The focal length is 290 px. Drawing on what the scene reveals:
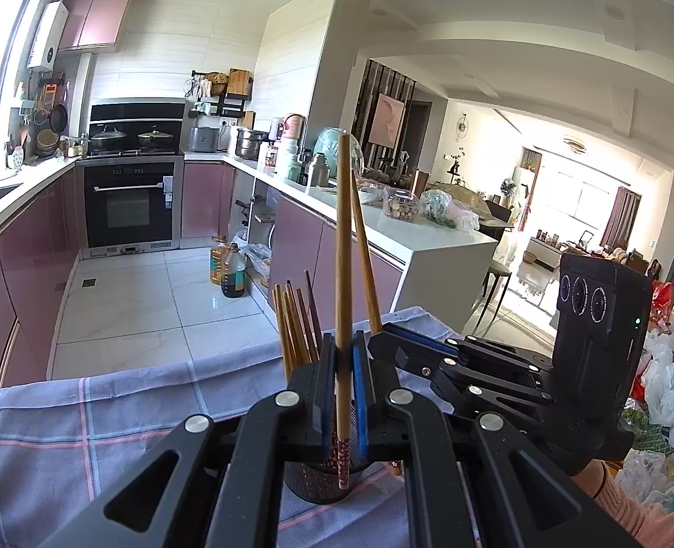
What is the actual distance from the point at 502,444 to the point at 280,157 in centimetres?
176.4

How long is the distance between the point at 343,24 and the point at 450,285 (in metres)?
1.781

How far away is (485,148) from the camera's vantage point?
15.580ft

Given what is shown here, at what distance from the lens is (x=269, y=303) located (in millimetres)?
1652

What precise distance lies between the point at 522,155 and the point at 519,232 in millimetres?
1869

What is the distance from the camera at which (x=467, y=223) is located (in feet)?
3.675

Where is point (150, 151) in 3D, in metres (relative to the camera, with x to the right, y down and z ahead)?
(-1.436, -0.926, 1.764)

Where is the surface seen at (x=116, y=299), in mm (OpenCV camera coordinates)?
(-1380, 171, 1453)

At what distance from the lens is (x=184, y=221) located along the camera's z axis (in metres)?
2.125

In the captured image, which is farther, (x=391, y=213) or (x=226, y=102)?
(x=226, y=102)

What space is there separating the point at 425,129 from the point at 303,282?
152.72 inches

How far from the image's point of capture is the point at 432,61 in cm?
279.3

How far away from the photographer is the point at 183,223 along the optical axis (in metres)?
2.127

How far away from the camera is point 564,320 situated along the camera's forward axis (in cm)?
14.7

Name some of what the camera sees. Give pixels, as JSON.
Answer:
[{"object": "wooden chopstick", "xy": [342, 243]}, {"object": "black mesh holder", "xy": [315, 484]}]

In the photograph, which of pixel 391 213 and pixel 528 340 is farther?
pixel 528 340

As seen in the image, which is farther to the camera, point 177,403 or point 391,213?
point 391,213

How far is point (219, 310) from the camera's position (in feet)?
5.471
